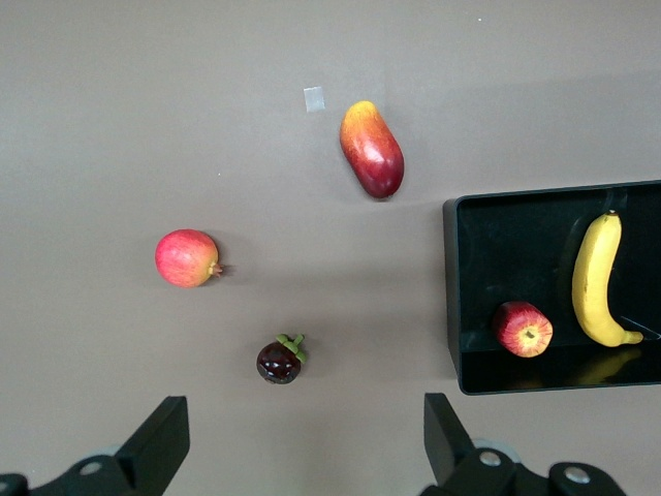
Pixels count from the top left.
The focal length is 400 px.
**How far is it from the fingertips to the apple seen at (x=524, y=331)?**
around 42.6 cm

